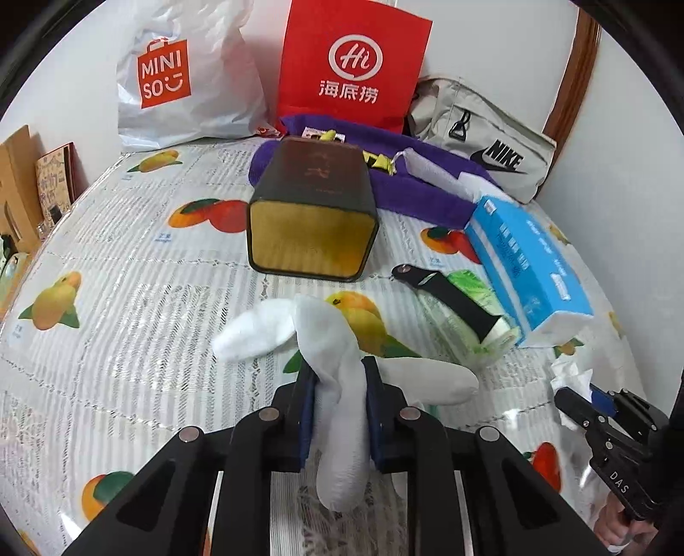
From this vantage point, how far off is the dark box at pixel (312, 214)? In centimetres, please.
14.5 centimetres
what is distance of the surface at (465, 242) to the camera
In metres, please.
0.267 metres
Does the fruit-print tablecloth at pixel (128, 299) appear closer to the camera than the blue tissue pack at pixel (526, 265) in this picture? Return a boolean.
True
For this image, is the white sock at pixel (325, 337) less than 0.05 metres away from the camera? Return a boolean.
False
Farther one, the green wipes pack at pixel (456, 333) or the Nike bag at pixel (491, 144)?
The Nike bag
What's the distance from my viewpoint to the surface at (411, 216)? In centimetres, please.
26.8 centimetres
